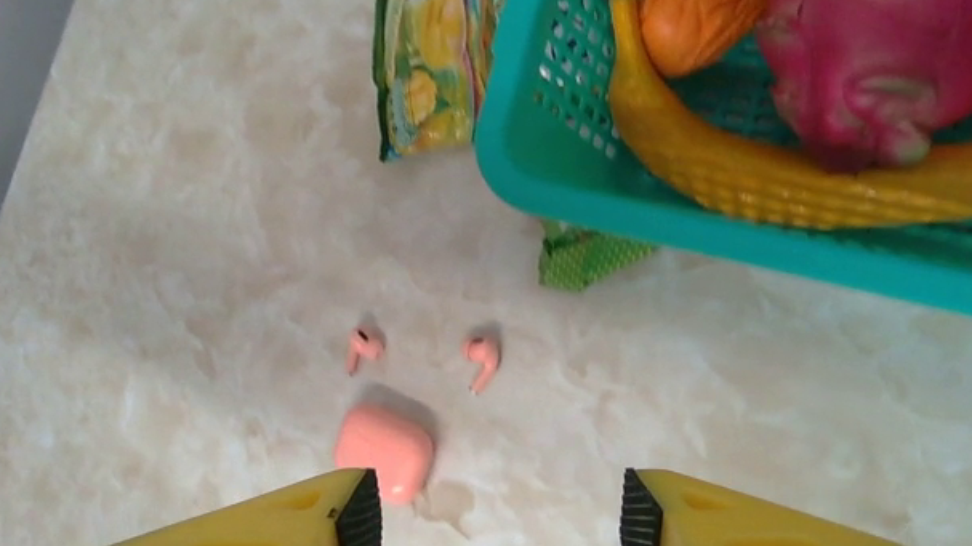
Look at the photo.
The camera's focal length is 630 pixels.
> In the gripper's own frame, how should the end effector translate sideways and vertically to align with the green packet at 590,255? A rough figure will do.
right 5 cm and down 7 cm
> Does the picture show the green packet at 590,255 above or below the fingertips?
above
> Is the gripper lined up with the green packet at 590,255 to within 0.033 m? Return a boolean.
false
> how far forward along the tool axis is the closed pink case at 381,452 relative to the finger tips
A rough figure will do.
about 20 cm
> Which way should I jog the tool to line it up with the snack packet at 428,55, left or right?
left
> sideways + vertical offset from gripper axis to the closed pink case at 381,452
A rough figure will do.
left 6 cm and down 18 cm
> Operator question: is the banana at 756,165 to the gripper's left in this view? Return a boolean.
false
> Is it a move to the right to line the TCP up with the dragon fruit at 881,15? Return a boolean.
true
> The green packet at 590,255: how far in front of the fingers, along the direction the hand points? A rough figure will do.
about 22 cm
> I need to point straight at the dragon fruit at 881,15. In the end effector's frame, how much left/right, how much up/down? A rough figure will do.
right 13 cm and up 6 cm
